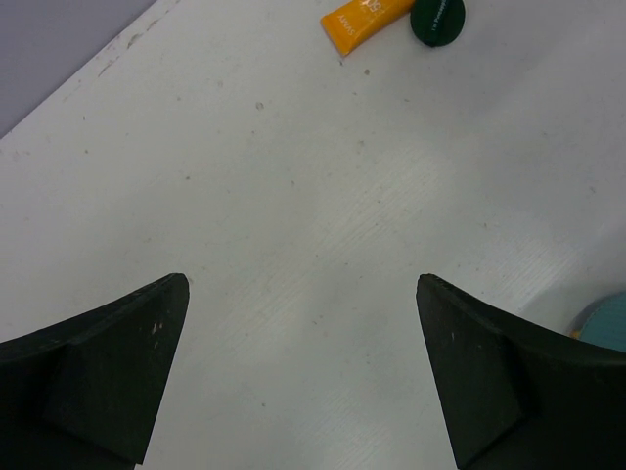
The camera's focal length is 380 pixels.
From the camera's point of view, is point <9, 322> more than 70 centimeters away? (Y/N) N
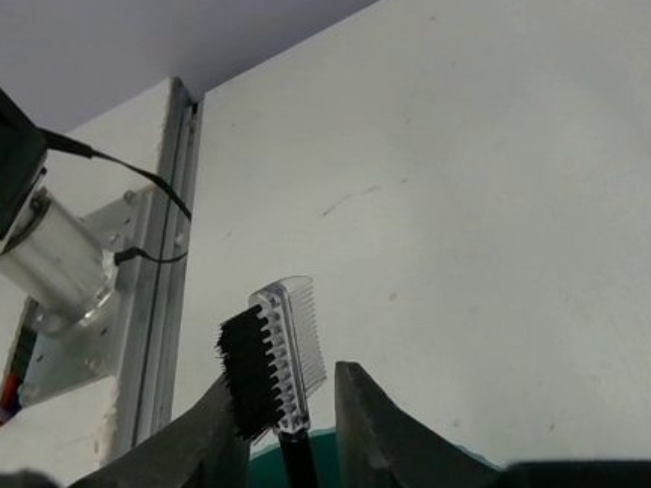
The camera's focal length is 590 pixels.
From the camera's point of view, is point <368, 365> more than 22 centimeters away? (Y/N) Y
